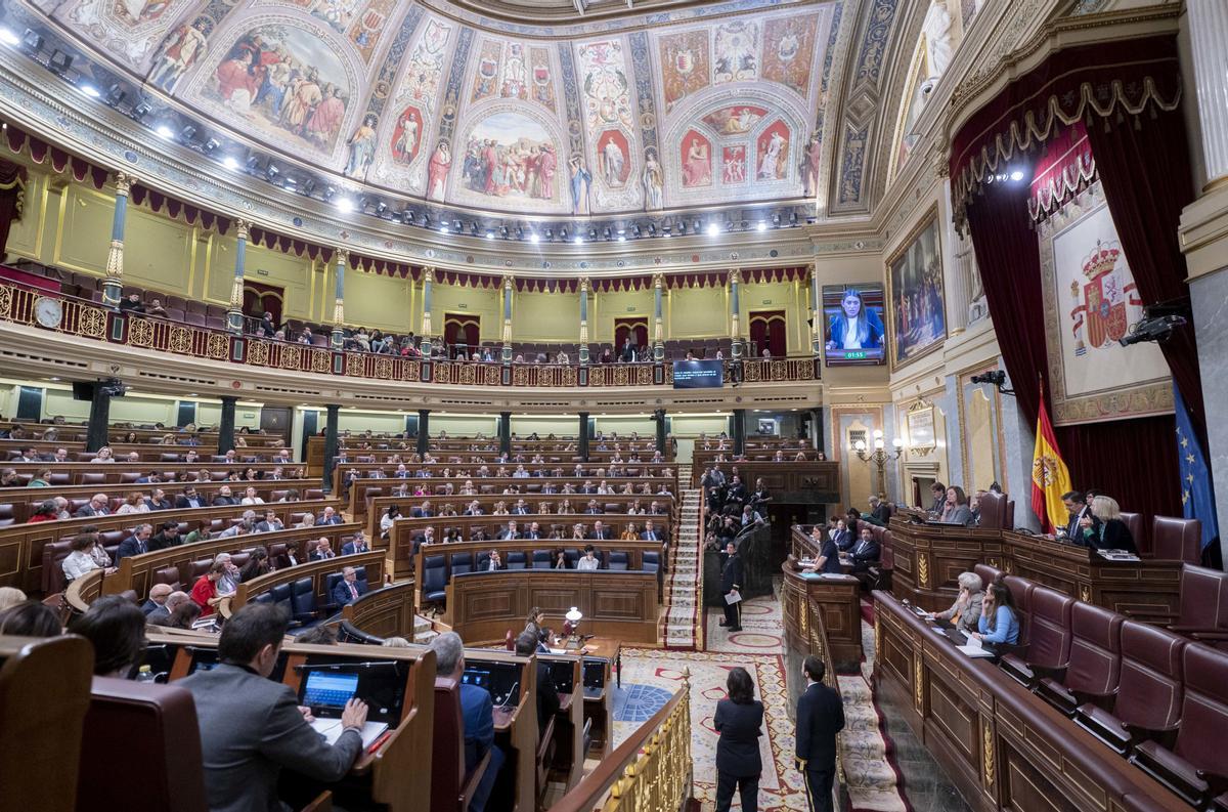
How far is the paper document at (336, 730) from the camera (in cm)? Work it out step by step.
Edge pixels: (310, 725), (389, 730)
Real size ≈ 29.6 cm
Size in pixels = √((389 − 310)² + (730 − 725)²) = 79 px
Focal length ≈ 590 px
Distance = focal length × real size / size in pixels = 590 × 29.6 / 79 = 221.1 cm
